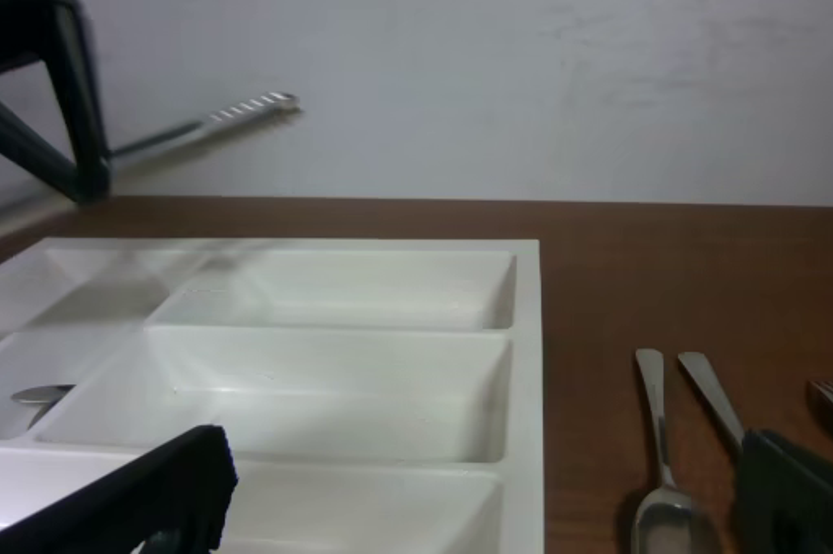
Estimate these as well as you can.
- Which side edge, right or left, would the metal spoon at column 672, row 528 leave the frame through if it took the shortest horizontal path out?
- right
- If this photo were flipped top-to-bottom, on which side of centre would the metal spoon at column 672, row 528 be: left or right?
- right
